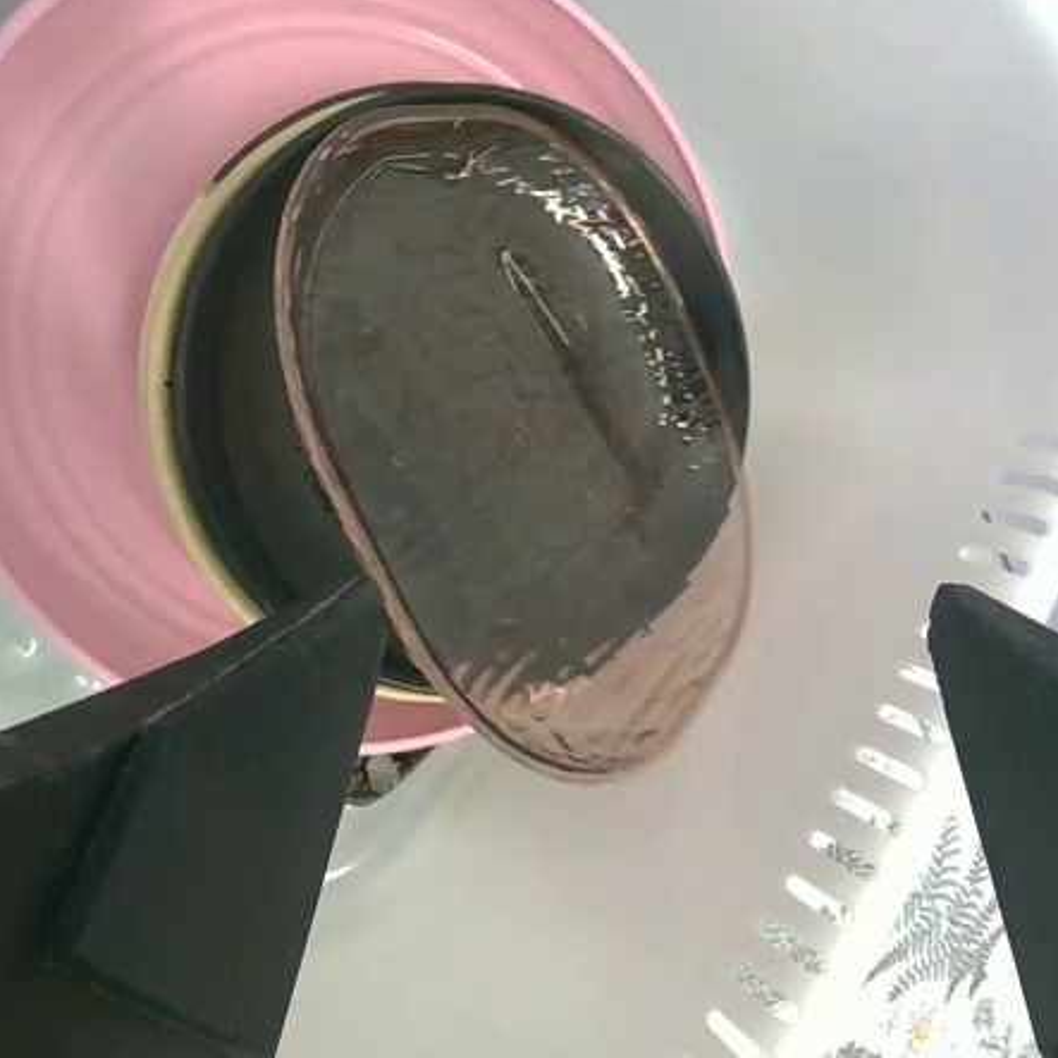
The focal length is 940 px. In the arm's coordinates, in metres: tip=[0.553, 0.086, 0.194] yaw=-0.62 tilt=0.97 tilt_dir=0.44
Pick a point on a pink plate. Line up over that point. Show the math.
Pink plate: at (201, 29)
Going straight down, the gripper lands at: (438, 544)
Gap right in the picture ~ -0.048 m
Gap up in the picture ~ 0.113 m
Picture right, in the arm's axes = (cos(yaw), sin(yaw)) = (cos(-0.62), sin(-0.62)) = (0.814, -0.581)
Picture up, in the arm's axes = (-sin(yaw), cos(yaw)) = (0.581, 0.814)
Move = gap right * picture right + gap up * picture up = -0.048 * (0.814, -0.581) + 0.113 * (0.581, 0.814) = (0.027, 0.120) m
Goal = tip + move = (0.553, 0.086) + (0.027, 0.120) = (0.580, 0.206) m
Length of the move = sqrt(0.027**2 + 0.120**2) = 0.123 m
Lined up already (within 0.02 m)? 0.123 >= 0.02, so no
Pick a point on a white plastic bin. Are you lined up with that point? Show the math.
White plastic bin: at (892, 84)
Going straight down, the gripper lands at: (438, 544)
Gap right in the picture ~ 0.116 m
Gap up in the picture ~ 0.121 m
Picture right, in the arm's axes = (cos(yaw), sin(yaw)) = (cos(-0.62), sin(-0.62)) = (0.814, -0.581)
Picture up, in the arm's axes = (-sin(yaw), cos(yaw)) = (0.581, 0.814)
Move = gap right * picture right + gap up * picture up = 0.116 * (0.814, -0.581) + 0.121 * (0.581, 0.814) = (0.165, 0.031) m
Goal = tip + move = (0.553, 0.086) + (0.165, 0.031) = (0.718, 0.117) m
Length of the move = sqrt(0.165**2 + 0.031**2) = 0.168 m
Lined up (within 0.02 m)? 0.168 >= 0.02, so no
